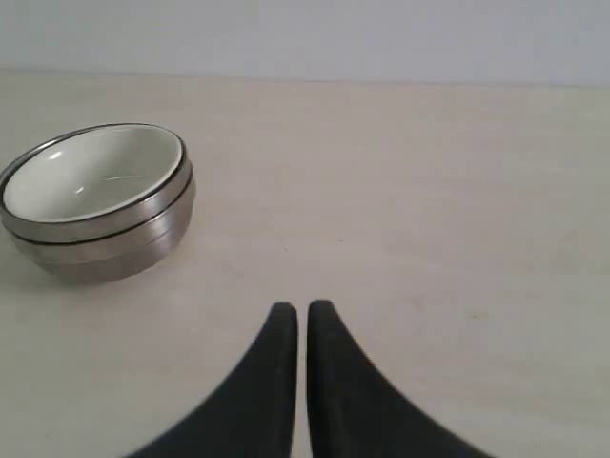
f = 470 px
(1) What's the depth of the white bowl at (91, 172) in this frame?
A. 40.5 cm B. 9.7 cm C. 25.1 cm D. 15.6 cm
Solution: A. 40.5 cm
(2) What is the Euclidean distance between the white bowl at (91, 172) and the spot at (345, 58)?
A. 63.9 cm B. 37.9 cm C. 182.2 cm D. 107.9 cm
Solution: B. 37.9 cm
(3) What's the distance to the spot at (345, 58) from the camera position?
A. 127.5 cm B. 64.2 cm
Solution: B. 64.2 cm
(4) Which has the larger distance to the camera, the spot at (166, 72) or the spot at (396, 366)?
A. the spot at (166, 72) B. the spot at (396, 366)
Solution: A. the spot at (166, 72)
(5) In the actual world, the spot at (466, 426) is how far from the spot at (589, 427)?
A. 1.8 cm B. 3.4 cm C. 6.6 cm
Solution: C. 6.6 cm
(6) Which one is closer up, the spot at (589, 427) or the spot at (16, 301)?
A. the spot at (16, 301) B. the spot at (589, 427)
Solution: B. the spot at (589, 427)
